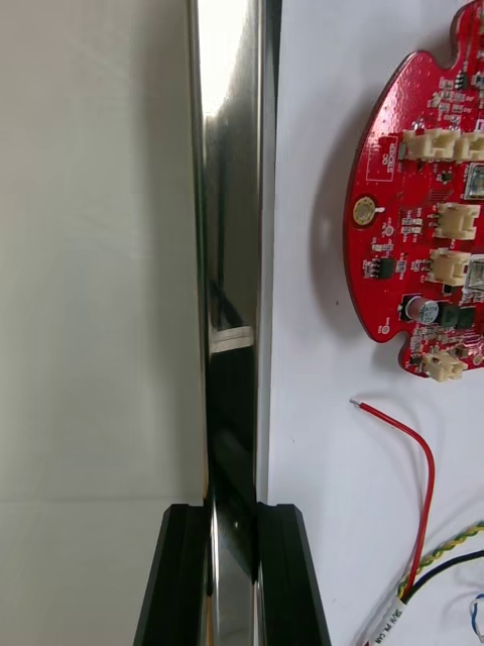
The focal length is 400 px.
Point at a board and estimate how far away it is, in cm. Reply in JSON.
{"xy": [424, 211], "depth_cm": 12.0}
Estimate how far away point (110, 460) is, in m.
0.14
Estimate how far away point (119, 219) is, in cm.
11.1
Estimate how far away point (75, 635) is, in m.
0.16
